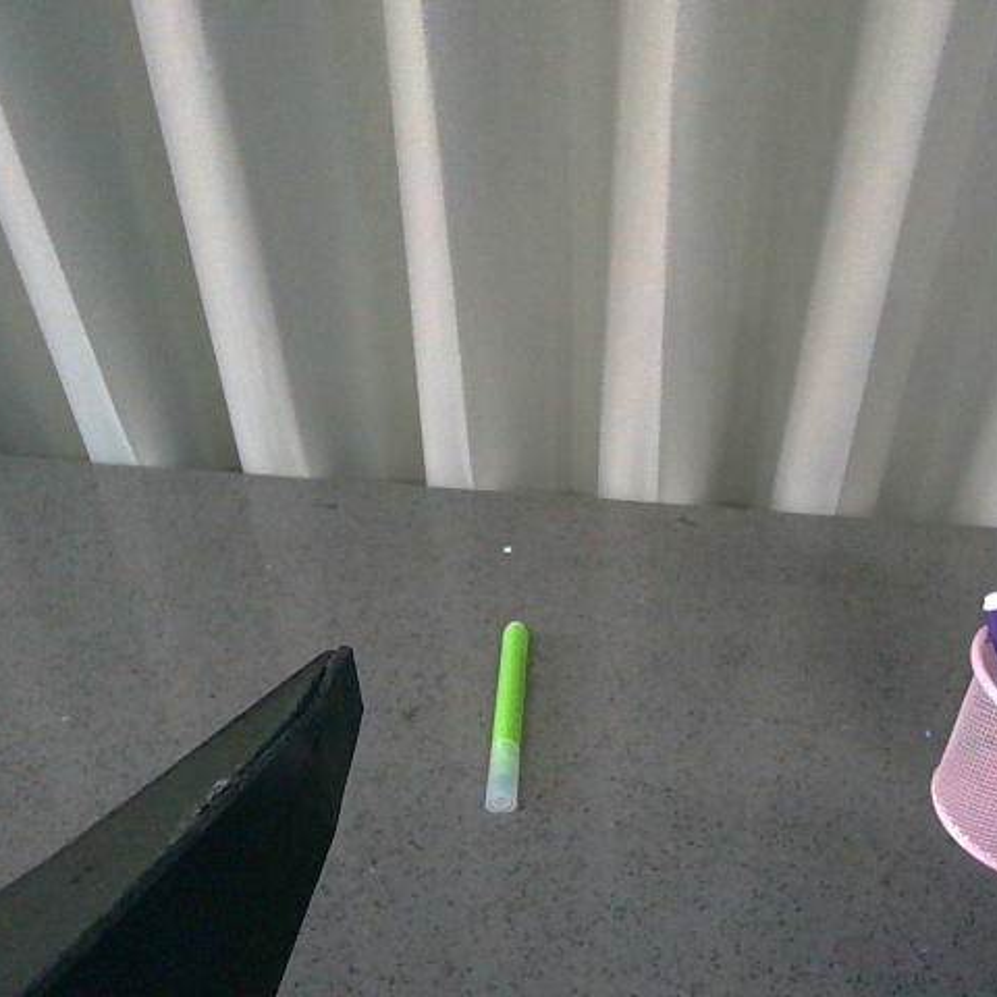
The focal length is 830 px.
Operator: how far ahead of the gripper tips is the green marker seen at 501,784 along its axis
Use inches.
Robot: 8.6 in
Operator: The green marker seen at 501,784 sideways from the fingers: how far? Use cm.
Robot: 6.4 cm left
